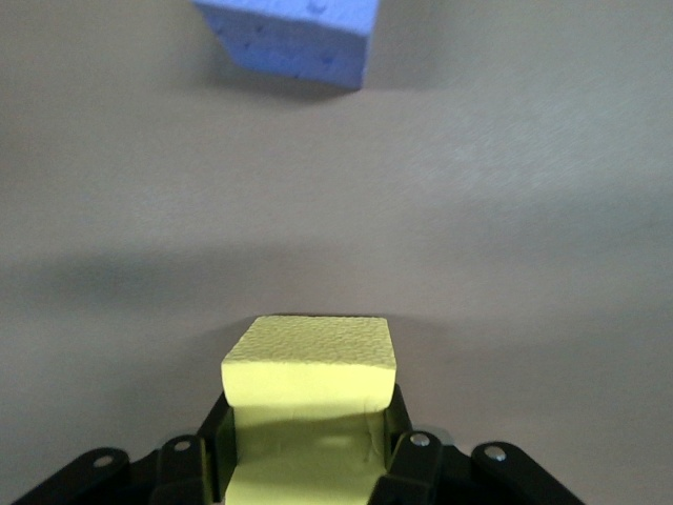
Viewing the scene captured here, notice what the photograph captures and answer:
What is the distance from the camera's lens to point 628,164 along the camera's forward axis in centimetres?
18.8

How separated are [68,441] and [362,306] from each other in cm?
16.8

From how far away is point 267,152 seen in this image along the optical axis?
192 millimetres

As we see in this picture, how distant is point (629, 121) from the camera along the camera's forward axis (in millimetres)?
186

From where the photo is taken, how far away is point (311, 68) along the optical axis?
0.171 m

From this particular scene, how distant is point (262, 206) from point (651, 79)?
189 millimetres

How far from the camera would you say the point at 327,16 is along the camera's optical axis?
0.415ft

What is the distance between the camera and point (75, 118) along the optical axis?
0.634 feet

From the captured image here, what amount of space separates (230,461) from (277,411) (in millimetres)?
24

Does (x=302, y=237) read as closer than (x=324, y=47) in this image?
No

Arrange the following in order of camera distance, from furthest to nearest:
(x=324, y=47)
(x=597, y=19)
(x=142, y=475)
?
(x=597, y=19), (x=324, y=47), (x=142, y=475)

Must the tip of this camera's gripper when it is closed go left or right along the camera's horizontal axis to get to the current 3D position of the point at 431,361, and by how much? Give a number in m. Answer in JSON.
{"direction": "right", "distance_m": 0.056}

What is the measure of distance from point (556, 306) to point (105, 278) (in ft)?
0.726

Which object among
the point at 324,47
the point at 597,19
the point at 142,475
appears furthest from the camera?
the point at 597,19

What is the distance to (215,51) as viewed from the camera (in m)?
0.188

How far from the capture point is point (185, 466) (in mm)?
103

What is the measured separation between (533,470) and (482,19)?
18.2 cm

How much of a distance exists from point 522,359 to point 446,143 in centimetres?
11.1

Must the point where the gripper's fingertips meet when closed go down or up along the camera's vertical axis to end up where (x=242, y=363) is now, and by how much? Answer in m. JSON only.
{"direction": "up", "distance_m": 0.025}

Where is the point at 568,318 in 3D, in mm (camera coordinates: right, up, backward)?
(111, -31, -196)

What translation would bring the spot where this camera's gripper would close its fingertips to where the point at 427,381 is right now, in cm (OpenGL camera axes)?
(5.5, -0.3, -3.7)

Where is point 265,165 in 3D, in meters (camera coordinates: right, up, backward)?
(-0.035, 0.042, -0.193)

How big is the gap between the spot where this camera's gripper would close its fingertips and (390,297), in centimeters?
6.3

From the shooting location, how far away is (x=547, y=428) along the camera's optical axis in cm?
20.1

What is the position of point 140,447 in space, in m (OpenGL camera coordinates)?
(-0.103, -0.100, -0.208)

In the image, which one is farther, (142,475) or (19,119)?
(19,119)

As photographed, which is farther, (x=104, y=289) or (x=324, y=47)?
(x=104, y=289)
